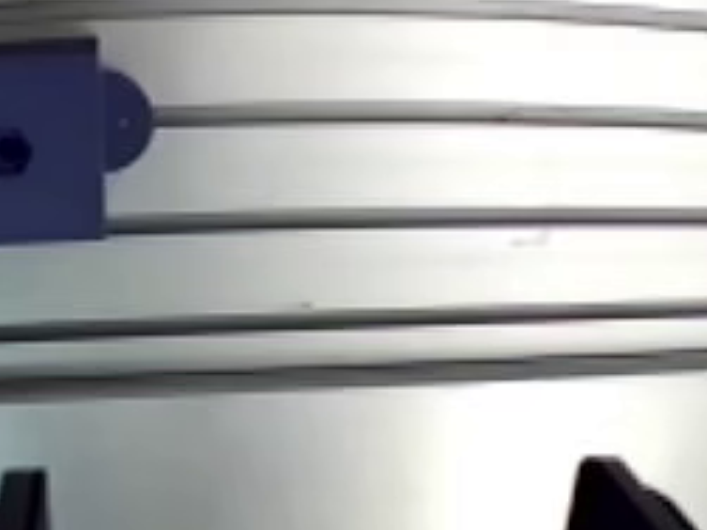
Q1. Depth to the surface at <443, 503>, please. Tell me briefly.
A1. It's roughly 55.6 cm from the lens.

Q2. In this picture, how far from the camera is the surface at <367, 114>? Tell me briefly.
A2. Close to 50.3 cm.

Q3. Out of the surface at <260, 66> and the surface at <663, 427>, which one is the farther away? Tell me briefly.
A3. That would be the surface at <663, 427>.

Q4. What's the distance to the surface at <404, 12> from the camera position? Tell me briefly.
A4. Somewhere near 49.1 cm.

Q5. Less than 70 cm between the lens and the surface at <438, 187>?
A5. Yes.

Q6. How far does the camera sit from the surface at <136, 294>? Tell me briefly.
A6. Roughly 49.8 cm.

